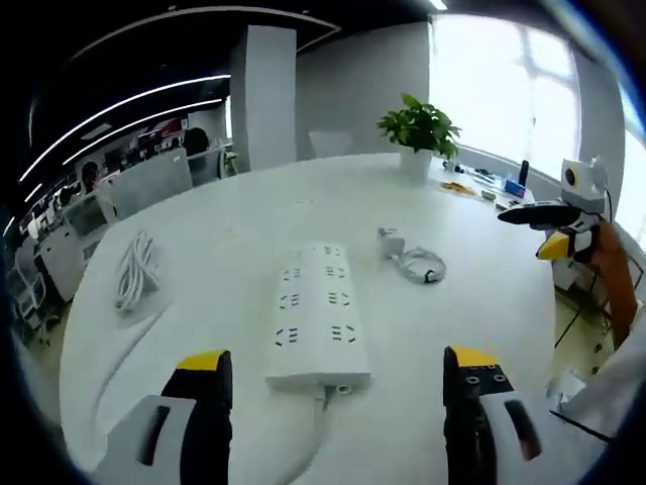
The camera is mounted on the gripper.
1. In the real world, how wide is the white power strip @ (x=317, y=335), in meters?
About 0.087 meters.
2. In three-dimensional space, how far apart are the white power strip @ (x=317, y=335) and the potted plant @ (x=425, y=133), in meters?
I'd say 0.826 meters.
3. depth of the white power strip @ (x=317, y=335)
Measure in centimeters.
It's 18.0 centimeters away.
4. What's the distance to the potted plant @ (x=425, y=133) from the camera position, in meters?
About 0.683 meters from the camera.
